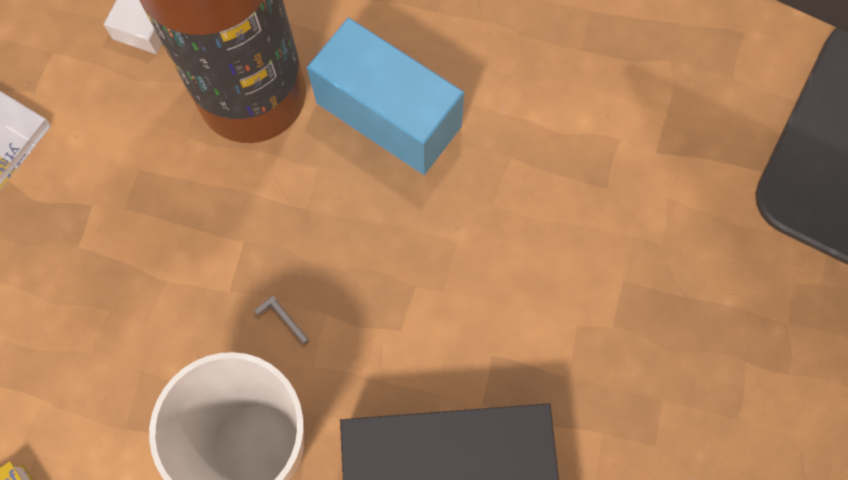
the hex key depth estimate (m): 0.632
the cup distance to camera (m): 0.614
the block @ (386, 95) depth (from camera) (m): 0.621
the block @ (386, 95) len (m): 0.103
